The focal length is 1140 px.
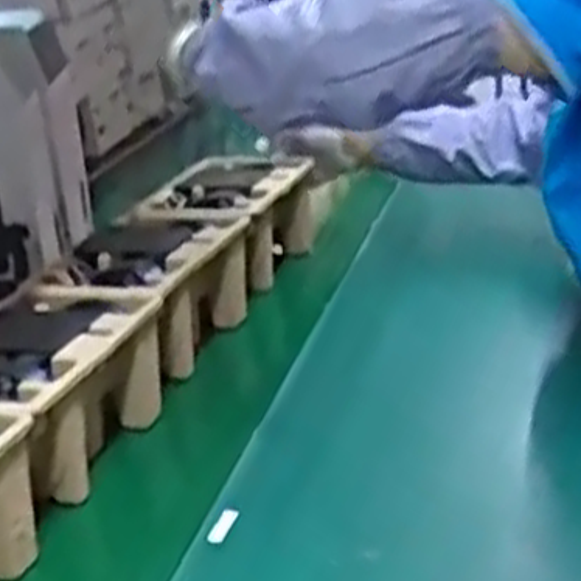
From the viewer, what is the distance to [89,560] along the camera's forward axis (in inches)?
34.82

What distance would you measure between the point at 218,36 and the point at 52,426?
1.349 feet

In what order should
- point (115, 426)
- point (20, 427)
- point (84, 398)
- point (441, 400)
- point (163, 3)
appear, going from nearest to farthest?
point (20, 427) → point (84, 398) → point (115, 426) → point (441, 400) → point (163, 3)

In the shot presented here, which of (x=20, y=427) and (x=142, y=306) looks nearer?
(x=20, y=427)

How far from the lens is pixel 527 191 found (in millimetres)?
1259

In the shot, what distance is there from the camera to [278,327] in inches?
50.14

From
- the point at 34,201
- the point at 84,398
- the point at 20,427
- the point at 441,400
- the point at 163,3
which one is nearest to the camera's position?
the point at 20,427

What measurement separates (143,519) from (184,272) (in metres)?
0.219

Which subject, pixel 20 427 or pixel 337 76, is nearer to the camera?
pixel 20 427

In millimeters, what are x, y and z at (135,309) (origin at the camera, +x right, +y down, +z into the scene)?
(-130, 16, 960)

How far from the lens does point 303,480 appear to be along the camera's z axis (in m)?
1.007

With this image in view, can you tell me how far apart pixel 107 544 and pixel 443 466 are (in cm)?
30.2

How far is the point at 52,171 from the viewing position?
51.51 inches

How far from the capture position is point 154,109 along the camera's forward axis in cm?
209.4

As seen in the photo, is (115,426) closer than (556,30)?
No

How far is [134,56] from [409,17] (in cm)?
121.8

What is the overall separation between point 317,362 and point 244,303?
0.389ft

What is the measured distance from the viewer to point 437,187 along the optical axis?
1.313 m

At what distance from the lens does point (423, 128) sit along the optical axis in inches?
52.48

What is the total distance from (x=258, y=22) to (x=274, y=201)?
0.337 m

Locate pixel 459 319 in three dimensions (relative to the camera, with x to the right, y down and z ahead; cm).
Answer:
(17.4, 3.0, 118.1)

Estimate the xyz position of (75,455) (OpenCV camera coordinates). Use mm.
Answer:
(-162, 125, 854)

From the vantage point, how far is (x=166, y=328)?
1.015 metres
